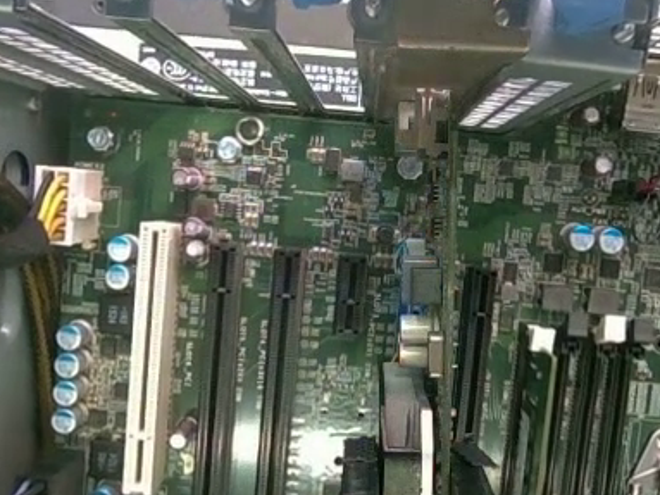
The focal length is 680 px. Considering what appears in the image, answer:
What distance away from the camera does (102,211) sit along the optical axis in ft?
0.733

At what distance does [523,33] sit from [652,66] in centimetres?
9.8

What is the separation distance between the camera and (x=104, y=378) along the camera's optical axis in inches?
8.91

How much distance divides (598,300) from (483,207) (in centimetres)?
4.8

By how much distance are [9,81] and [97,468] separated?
4.85 inches

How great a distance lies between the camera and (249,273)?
22.2cm

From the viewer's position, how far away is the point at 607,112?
206mm

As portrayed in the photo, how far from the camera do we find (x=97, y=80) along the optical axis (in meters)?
0.188

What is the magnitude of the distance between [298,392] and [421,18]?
146 mm

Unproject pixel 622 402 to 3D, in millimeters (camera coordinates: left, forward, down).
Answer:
(-96, 215, 51)

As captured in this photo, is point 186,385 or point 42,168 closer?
point 42,168

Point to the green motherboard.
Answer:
(297, 173)

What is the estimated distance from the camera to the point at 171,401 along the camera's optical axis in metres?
0.224

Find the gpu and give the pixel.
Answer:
(416, 363)

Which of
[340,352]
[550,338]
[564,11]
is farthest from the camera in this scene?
[340,352]

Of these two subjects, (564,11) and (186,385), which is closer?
(564,11)

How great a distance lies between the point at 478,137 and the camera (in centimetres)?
21.5

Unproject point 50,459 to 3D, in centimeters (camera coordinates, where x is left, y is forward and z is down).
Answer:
(8.8, 22.1, 6.7)

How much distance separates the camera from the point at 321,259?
0.724ft
